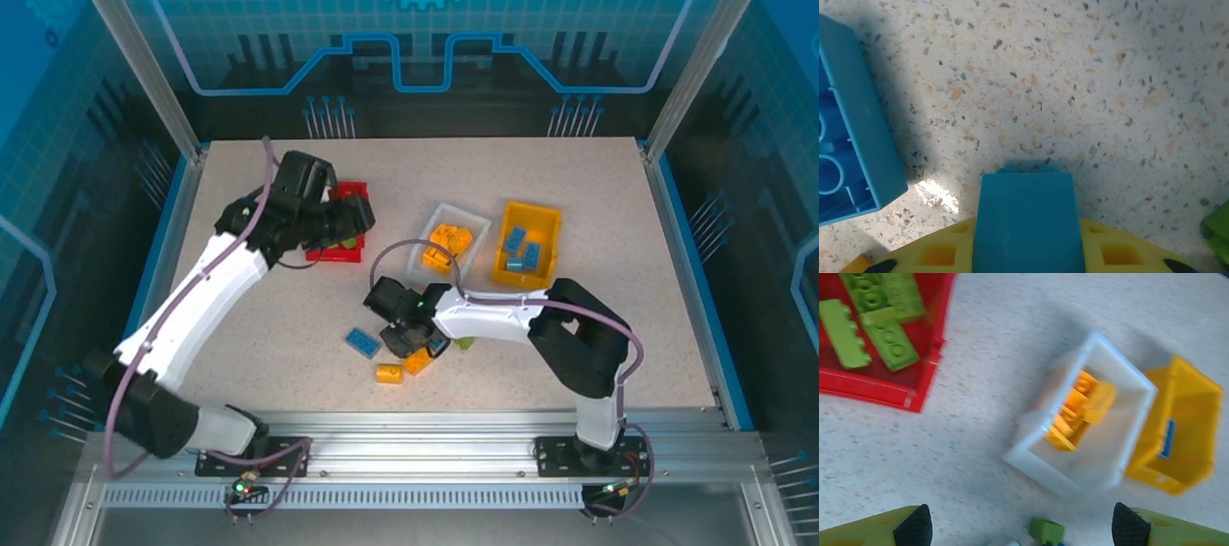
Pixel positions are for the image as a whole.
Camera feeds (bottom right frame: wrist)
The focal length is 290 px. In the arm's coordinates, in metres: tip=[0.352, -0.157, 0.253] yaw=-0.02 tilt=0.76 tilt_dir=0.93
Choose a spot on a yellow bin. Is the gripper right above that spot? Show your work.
Yellow bin: at (1181, 461)
Going straight down, the gripper lands at: (916, 472)
Gap right in the image ≈ 0.388 m
Gap up in the image ≈ 0.007 m
Image right, in the arm's axes = (cos(yaw), sin(yaw)) = (cos(-0.02), sin(-0.02)) = (1.000, -0.020)
Image up, in the arm's axes = (-sin(yaw), cos(yaw)) = (0.020, 1.000)
Move = gap right * image right + gap up * image up = 0.388 * (1.000, -0.020) + 0.007 * (0.020, 1.000) = (0.388, -0.001) m
New position = tip + move = (0.352, -0.157) + (0.388, -0.001) = (0.740, -0.158) m
Distance to move = sqrt(0.388^2 + (-0.001)^2) = 0.388 m
Lined up (within 0.02 m)? 0.388 >= 0.02, so no
